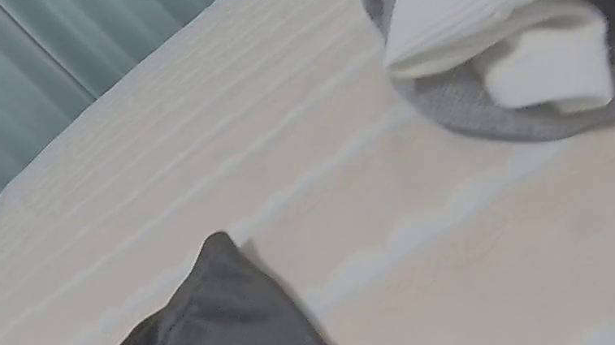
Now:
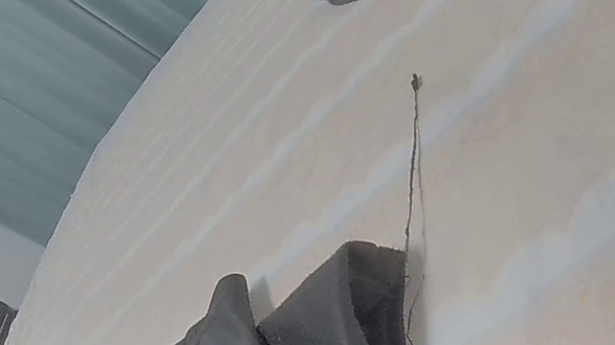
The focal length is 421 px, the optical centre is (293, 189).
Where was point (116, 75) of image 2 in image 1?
[46, 111]
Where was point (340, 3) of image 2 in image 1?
[476, 137]
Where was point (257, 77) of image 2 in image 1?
[286, 219]
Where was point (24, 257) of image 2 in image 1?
out of view
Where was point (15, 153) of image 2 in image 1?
out of view
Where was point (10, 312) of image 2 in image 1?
out of view
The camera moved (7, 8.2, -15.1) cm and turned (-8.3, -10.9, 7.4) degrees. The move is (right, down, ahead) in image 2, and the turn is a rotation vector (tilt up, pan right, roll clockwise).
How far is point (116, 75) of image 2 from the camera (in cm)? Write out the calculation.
In image 1: (46, 111)
Lens distortion: too large to triangulate
Depth ~ 170.5 cm
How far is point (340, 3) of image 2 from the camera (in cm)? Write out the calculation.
In image 1: (476, 137)
Lens distortion: too large to triangulate
Depth ~ 30.0 cm
